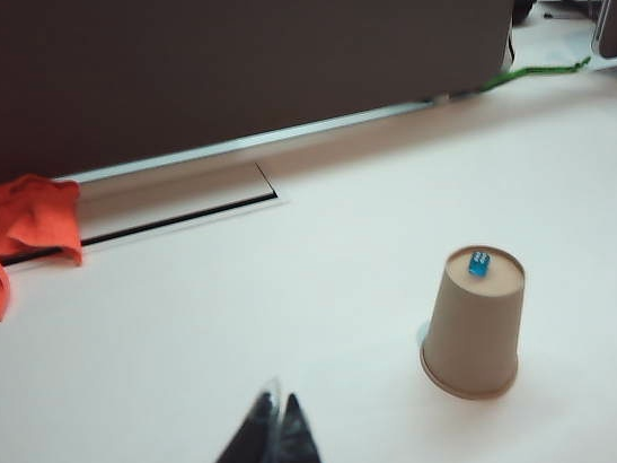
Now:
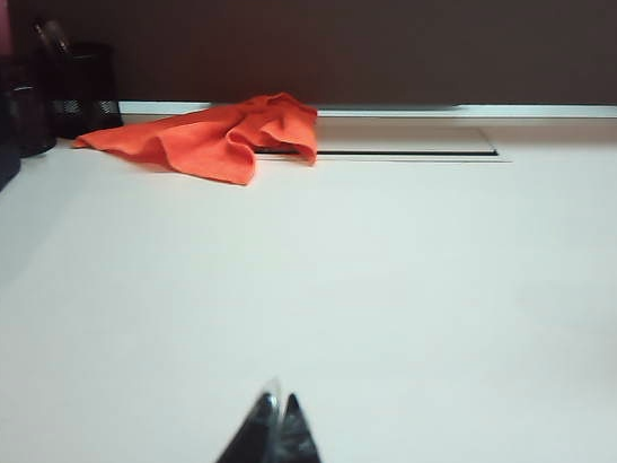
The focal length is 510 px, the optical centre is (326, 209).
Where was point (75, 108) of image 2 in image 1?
out of view
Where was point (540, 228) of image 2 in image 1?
[321, 287]
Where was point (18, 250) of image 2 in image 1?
out of view
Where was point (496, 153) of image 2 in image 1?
[275, 193]
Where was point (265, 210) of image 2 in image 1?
[27, 354]
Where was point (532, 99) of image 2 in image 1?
[301, 121]
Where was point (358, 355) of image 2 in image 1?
out of view
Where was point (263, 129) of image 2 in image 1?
[10, 233]
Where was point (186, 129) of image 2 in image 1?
out of view
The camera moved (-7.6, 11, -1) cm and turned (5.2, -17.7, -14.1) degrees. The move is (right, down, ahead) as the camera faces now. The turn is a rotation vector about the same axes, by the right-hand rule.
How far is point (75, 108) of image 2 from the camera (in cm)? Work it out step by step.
In image 1: out of view, so can't triangulate
Estimated depth ~ 60.8 cm
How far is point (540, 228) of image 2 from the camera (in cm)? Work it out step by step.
In image 1: (321, 287)
Lens distortion: small
Corrected for the turn = (321, 287) rotated by (-5.2, 17.7, 14.1) degrees = (457, 356)
Parallax in y = 356 - 228 = 128 px
Pixels from centre = 356 - 209 = 147 px
Depth = (focal length * move down - pixels from centre * move ahead) / parallax = (510 * 11 - 147 * (-1)) / 128 = (5610 - (-147)) / 128 = 5757 / 128 = 45.0 cm
